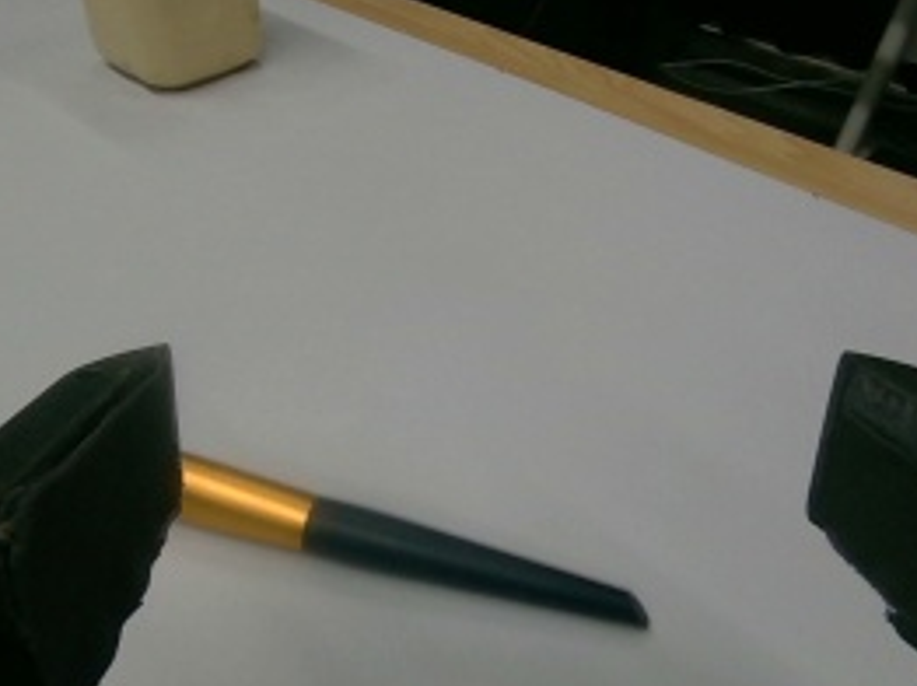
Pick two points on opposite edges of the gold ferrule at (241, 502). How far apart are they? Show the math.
True span ≈ 1.7 cm
Opposite edges: (231, 533), (250, 476)
Span in the image = √((250 − 231)² + (533 − 476)²) = 60 px
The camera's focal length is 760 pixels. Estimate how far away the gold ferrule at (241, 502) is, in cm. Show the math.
Distance = focal length × true span / span in the image = 760 × 1.7 / 60 = 21.5 cm
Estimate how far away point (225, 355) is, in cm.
28.5
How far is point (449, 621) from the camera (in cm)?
21.1
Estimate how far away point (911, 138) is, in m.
1.73
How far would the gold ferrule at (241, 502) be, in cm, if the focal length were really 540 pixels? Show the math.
Distance = focal length × true span / span in the image = 540 × 1.7 / 60 = 15.3 cm
